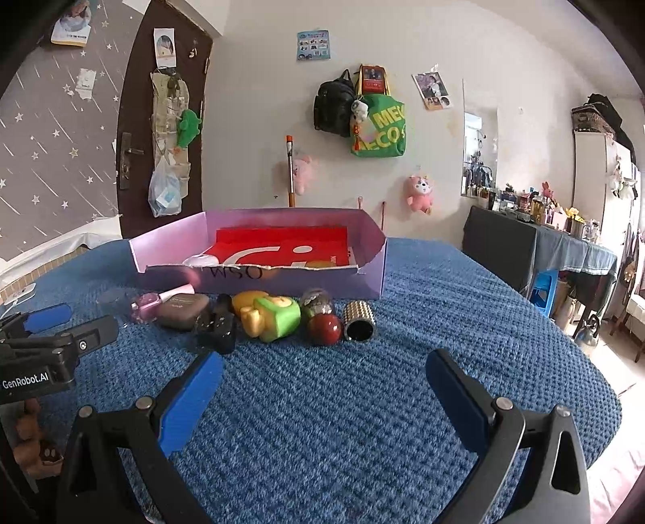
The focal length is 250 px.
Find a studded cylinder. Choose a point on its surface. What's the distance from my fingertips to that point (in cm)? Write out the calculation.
Where the fingertips would meet: pixel (325, 348), depth ≈ 12.9 cm
Studded cylinder: pixel (360, 321), depth ≈ 18.8 cm
Forward = object depth - fingertip depth = 18.8 - 12.9 = 5.9 cm
Right of the fingertips ≈ 2.8 cm
Down from the fingertips ≈ -0.5 cm
Distance = √(forward² + right² + down²) = √(5.9² + 2.8² + (-0.5)²) = 6.5 cm
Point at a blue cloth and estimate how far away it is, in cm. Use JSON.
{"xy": [403, 389], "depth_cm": 14.5}
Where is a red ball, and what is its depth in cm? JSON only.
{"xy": [325, 329], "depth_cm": 18.3}
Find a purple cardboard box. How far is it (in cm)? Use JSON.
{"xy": [375, 274], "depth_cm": 24.8}
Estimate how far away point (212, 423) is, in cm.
11.6
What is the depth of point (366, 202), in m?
1.451
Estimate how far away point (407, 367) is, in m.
0.164
